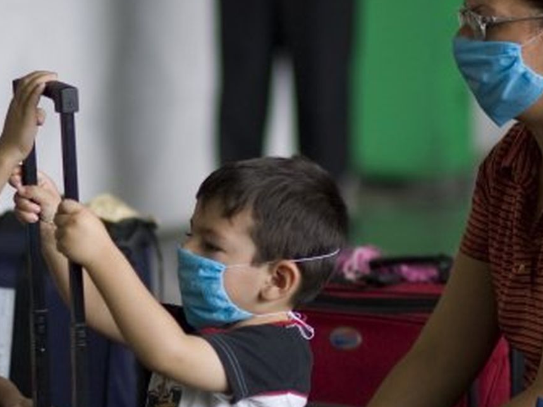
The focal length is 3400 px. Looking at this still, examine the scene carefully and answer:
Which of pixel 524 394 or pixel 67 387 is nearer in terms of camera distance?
pixel 524 394

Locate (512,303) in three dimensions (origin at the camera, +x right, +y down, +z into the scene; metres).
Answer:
(0.33, 0.14, 4.72)

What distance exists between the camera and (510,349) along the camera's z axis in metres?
5.50

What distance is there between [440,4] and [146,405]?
37.7 feet

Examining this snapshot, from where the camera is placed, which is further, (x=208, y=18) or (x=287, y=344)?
(x=208, y=18)

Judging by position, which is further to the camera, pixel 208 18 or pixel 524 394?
pixel 208 18

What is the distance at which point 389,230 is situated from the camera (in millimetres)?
14473

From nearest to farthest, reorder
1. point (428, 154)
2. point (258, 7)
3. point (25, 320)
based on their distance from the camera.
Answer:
point (25, 320)
point (258, 7)
point (428, 154)

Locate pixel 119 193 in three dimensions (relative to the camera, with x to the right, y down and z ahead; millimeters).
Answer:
(-619, -40, 13893)

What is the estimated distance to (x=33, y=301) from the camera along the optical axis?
413 centimetres

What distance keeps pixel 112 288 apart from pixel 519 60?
73 centimetres

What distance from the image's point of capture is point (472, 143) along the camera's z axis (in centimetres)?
1672

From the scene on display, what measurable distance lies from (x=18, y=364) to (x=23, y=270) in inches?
6.8

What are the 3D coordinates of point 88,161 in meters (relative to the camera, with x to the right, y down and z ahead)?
(-0.72, -0.17, 13.51)

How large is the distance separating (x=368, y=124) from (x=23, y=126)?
1228 centimetres

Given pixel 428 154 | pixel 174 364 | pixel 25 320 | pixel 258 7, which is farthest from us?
pixel 428 154

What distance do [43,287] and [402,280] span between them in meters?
1.88

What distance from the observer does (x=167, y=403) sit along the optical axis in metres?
4.41

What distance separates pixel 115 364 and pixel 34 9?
706 cm

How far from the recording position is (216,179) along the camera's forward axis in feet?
14.8

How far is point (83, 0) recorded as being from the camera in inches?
531

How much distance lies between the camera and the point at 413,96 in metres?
16.2

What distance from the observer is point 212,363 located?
424cm
